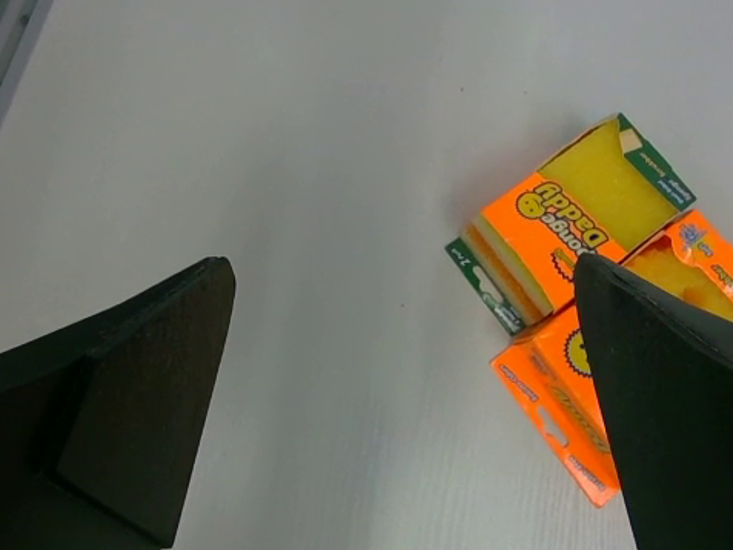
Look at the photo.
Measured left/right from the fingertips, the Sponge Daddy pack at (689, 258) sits 16.8 cm right.
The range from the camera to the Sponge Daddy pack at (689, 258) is 34.9 cm.
